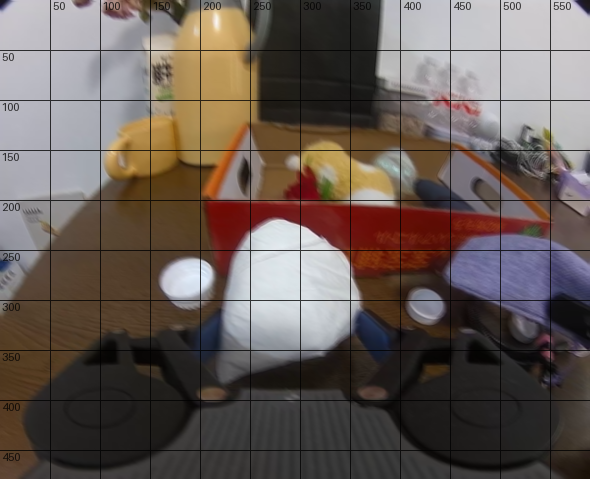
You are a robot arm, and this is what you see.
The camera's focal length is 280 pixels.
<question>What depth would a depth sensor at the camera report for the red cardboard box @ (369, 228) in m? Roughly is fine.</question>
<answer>0.19 meters</answer>
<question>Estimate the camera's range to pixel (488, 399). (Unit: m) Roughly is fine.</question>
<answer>0.05 meters</answer>
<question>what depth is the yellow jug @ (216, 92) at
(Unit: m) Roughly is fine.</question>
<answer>0.34 meters</answer>
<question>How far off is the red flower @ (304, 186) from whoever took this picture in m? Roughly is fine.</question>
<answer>0.23 meters</answer>
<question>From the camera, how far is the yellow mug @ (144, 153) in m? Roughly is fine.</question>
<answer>0.35 meters</answer>
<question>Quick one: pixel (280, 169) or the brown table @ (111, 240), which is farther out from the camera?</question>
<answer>pixel (280, 169)</answer>
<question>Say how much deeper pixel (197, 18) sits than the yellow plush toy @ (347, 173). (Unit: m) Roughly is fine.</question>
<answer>0.04 meters</answer>
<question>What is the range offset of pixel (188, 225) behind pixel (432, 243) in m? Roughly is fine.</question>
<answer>0.08 meters</answer>
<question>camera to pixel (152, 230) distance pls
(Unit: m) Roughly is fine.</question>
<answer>0.27 meters</answer>
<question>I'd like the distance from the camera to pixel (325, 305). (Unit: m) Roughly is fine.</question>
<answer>0.12 meters</answer>
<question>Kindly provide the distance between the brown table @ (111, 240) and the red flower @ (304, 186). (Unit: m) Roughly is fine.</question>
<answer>0.21 meters</answer>
